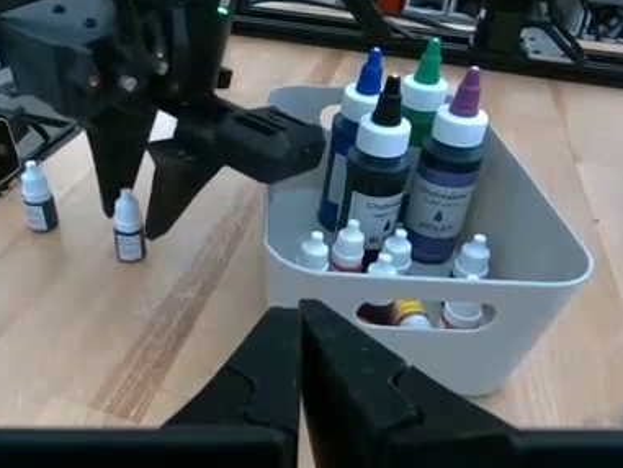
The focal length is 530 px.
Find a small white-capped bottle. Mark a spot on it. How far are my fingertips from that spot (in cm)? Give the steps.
Where the fingertips would meet: pixel (298, 318), depth ≈ 10.9 cm
Small white-capped bottle: pixel (129, 233), depth ≈ 32.1 cm
Forward = object depth - fingertip depth = 32.1 - 10.9 = 21.2 cm
Right of the fingertips ≈ -8.1 cm
Down from the fingertips ≈ -1.5 cm
Distance = √(forward² + right² + down²) = √(21.2² + (-8.1)² + (-1.5)²) = 22.7 cm
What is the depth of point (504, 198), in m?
0.294
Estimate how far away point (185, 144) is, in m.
0.259
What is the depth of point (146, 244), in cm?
34.7
